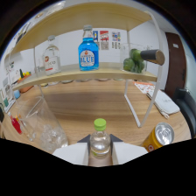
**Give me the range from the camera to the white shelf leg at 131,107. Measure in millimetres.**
277 mm or so.

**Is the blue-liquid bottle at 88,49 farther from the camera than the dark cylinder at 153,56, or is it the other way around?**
My answer is the blue-liquid bottle.

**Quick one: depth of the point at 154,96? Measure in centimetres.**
13.5 cm or so.

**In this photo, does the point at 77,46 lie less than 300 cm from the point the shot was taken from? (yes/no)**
Yes

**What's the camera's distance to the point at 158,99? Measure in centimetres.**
I'd say 29.1 cm.

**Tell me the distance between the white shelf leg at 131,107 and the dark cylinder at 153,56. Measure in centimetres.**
Looks like 24.2 cm.

